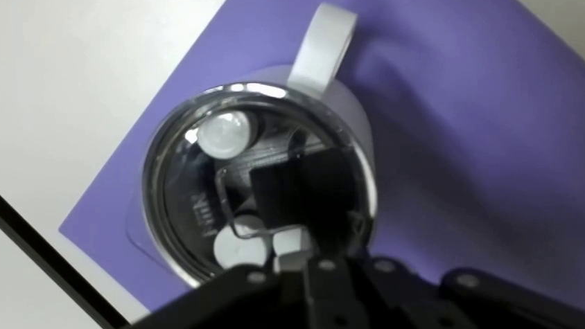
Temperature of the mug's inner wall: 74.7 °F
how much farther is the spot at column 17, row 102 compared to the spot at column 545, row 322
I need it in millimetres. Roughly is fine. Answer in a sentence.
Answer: The additional distance from the camera to the spot at column 17, row 102, beyond the spot at column 545, row 322, is 182 millimetres.
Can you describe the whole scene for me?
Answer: Seen from above, a white mug with a see-through lid stands on a purple sheet laid over a pale surface. A few small white pieces and a dark shape show at the lid, and a black gripper reaches in from the bottom. A dark bar crosses the lower left corner, and a soft shadow falls to the right of the mug.
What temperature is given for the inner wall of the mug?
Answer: The mug's inner wall is at 74.7 °F.
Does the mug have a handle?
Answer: Yes, it has a handle.
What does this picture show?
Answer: A white mug with a clear lid sits on a purple sheet, with part of a black gripper at the bottom edge.
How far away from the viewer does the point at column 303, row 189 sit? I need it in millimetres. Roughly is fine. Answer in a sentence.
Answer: Seen from the camera, the point at column 303, row 189 lies at a depth of 181 millimetres.
